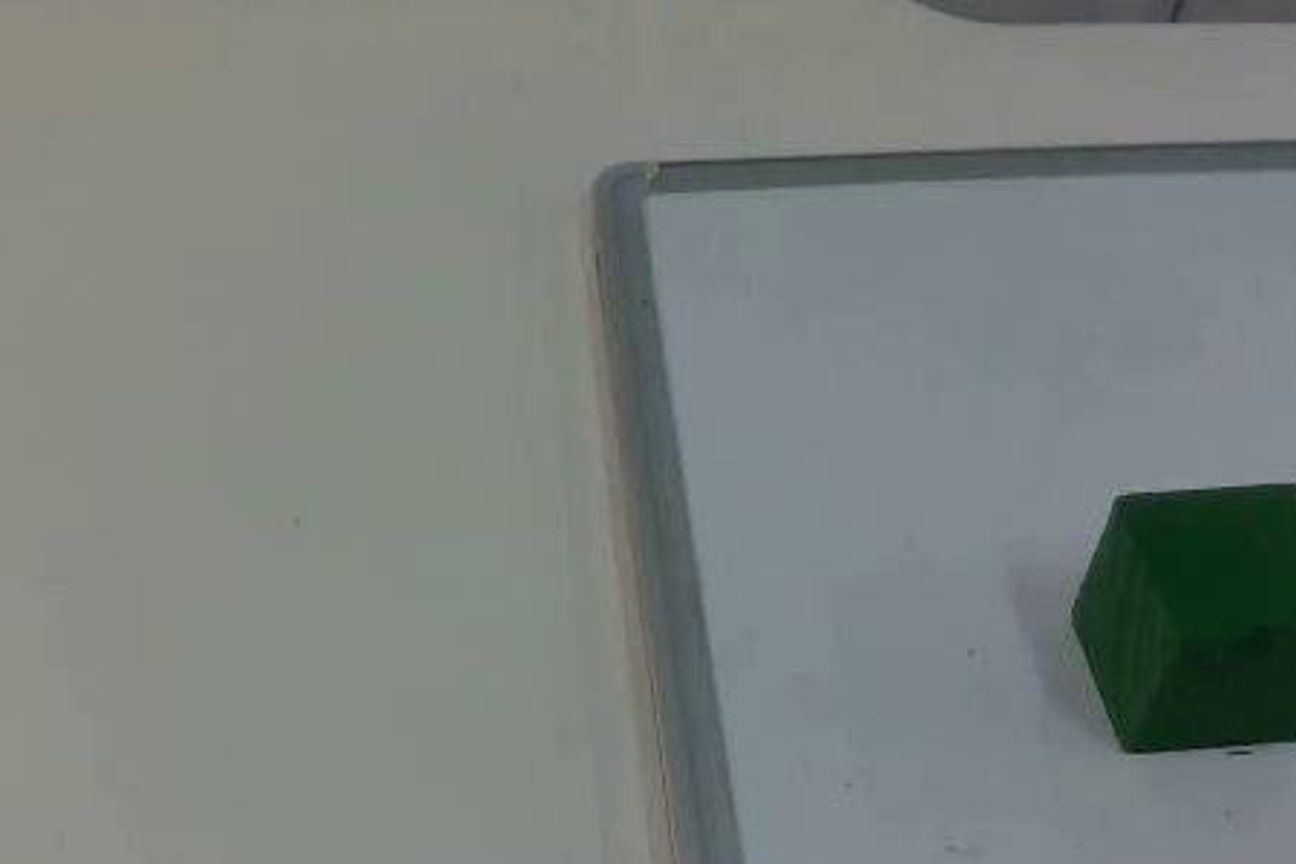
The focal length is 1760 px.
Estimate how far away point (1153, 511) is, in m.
0.446
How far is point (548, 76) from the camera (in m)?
0.672
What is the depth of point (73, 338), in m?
0.578
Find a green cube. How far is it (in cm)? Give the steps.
Position in the image: (1211, 617)
Edges: (1197, 491), (1215, 747)
Size in the image = sqrt((1215 - 1197)**2 + (747 - 491)**2) = 257 px
True size ~ 6.5 cm
Distance from the camera = focal length * true size / size in the image = 1760 * 6.5 / 257 = 44.5 cm
